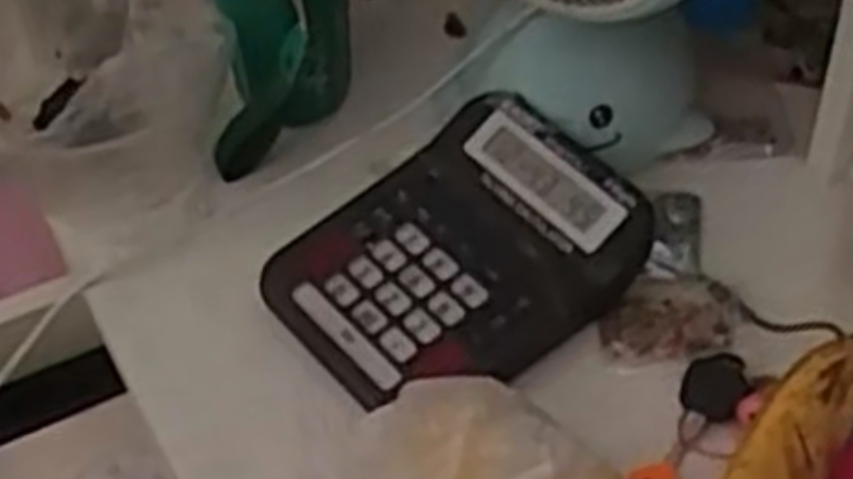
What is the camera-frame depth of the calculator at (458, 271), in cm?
71.5
